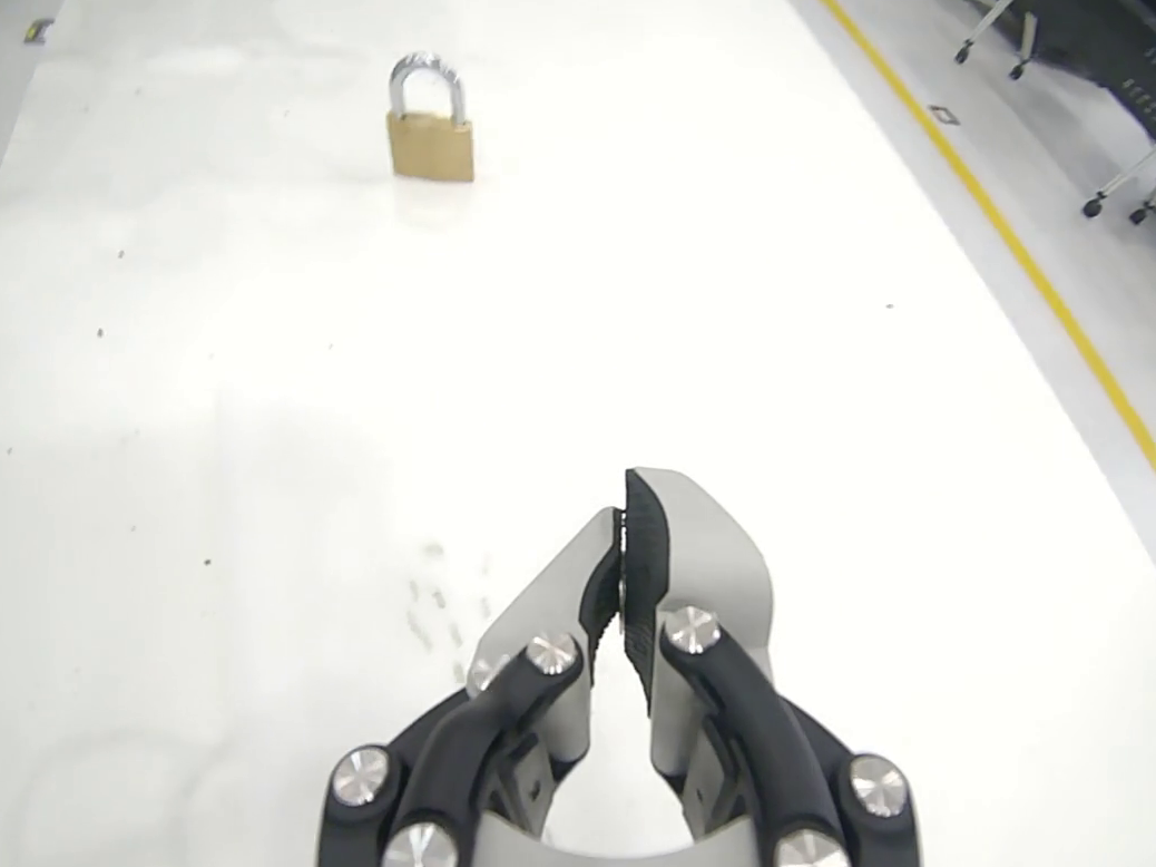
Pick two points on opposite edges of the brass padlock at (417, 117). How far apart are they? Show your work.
Physical size: about 4.0 cm
Edge pixels: (388, 117), (464, 117)
Size in pixels = 464 - 388 = 76 px
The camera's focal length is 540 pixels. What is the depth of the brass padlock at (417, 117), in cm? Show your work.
Depth = focal length * physical size / size in pixels = 540 * 4.0 / 76 = 28.4 cm
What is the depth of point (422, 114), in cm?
27.9
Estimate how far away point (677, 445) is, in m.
0.26
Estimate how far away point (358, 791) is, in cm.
6.9
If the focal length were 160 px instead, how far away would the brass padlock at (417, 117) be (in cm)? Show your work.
Depth = focal length * physical size / size in pixels = 160 * 4.0 / 76 = 8.4 cm
